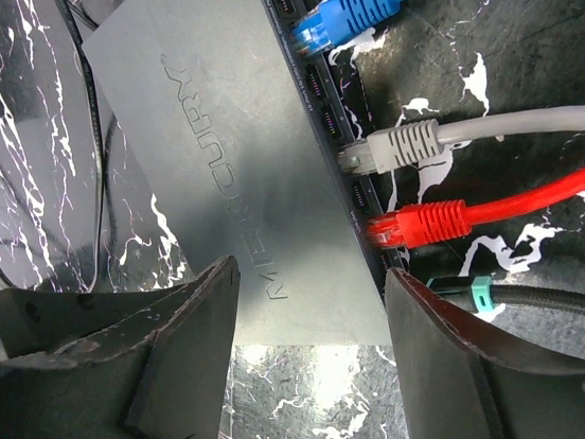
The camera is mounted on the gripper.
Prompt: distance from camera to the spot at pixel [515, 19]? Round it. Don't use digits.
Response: Eleven centimetres

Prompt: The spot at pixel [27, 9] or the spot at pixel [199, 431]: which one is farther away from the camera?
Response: The spot at pixel [27, 9]

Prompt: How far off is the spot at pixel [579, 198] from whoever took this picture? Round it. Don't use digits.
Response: Twelve centimetres

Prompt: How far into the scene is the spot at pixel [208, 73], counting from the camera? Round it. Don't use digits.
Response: Fifteen centimetres

